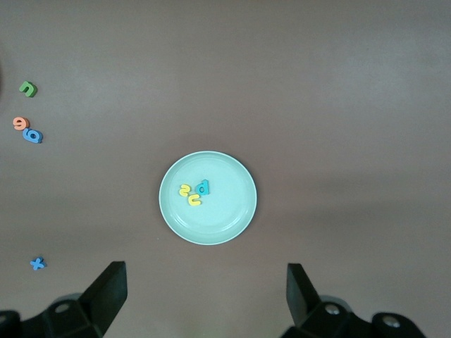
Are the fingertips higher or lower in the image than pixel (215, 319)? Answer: Higher
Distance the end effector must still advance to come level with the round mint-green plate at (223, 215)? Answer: 411 millimetres
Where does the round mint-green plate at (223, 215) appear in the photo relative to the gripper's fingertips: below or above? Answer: Above
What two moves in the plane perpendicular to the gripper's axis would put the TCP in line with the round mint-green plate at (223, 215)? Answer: Right 6 millimetres and down 84 millimetres
